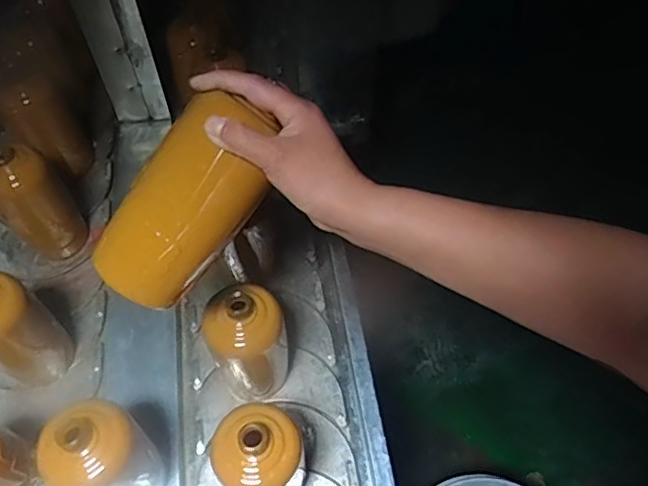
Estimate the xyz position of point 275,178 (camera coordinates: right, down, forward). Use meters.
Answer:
(-0.033, -0.044, 0.387)

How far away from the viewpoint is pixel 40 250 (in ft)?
2.514

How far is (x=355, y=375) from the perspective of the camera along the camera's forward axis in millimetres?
691

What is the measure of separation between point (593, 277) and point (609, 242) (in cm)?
2.4

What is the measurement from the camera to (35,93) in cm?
75.6

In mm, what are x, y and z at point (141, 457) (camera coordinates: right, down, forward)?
(-180, 211, 563)

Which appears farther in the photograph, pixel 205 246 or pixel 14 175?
pixel 14 175

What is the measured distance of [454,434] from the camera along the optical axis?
1.324 m

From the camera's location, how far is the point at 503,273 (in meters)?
0.373

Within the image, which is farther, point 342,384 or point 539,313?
point 342,384

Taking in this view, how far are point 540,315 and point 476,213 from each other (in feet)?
0.256

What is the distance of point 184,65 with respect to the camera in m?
0.800

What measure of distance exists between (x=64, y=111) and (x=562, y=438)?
1.226 meters

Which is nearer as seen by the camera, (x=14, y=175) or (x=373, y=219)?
(x=373, y=219)

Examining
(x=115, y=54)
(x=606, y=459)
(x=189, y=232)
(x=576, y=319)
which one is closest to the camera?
(x=576, y=319)

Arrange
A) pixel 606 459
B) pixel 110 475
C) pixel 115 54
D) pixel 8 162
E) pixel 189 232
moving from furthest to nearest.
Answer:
pixel 606 459
pixel 115 54
pixel 8 162
pixel 110 475
pixel 189 232

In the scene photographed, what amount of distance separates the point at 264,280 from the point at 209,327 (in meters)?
0.179

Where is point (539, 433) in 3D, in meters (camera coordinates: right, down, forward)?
(0.500, 0.442, 1.327)

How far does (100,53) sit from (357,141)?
439mm

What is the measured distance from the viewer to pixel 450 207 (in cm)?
37.7

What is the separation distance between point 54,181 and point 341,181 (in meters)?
0.477

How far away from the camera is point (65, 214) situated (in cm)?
75.7

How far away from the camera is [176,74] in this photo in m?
0.823
